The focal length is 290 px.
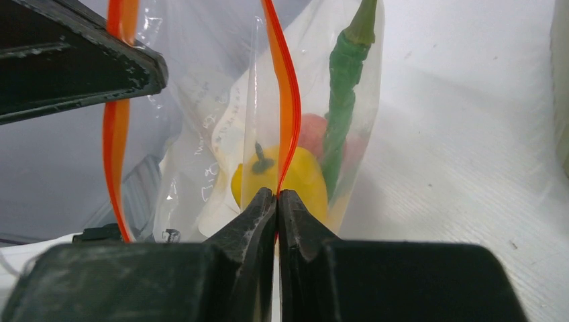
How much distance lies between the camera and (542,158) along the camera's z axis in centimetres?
28.2

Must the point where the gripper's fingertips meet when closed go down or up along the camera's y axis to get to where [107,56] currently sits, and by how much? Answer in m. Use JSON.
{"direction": "up", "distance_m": 0.061}

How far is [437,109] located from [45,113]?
1.238 ft

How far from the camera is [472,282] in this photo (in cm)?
3.1

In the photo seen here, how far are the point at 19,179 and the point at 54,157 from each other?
70 mm

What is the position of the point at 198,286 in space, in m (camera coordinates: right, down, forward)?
(-0.010, 0.015, 0.033)

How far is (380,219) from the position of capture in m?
0.34

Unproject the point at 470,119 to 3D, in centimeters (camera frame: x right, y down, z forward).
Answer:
(21.7, -4.7, 33.2)

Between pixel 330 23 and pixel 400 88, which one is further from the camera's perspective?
pixel 330 23

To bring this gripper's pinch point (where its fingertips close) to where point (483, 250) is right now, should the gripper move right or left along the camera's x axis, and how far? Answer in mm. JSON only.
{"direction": "right", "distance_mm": 26}

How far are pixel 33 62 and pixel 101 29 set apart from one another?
3.0 centimetres

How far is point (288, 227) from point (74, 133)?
1.931ft

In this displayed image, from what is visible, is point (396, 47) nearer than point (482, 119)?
No

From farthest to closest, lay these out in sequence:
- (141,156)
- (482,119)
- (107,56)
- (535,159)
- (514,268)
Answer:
(141,156) > (482,119) > (535,159) > (514,268) > (107,56)

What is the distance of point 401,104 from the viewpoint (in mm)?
384

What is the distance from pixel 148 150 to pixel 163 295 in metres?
0.66

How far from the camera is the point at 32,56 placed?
11.6 centimetres

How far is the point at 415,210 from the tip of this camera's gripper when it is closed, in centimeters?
23.1

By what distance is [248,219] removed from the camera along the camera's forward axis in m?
0.10

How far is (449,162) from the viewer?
324 millimetres

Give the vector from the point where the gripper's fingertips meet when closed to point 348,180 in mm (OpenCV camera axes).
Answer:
(87, 9, 219)

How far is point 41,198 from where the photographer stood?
0.56 metres

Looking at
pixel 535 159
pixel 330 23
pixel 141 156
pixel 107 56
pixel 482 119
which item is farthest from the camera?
pixel 141 156

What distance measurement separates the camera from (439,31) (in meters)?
0.40

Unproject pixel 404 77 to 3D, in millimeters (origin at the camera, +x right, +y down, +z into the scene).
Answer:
(169, -114, 398)

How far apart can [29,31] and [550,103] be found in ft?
1.38

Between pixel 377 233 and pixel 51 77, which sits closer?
pixel 51 77
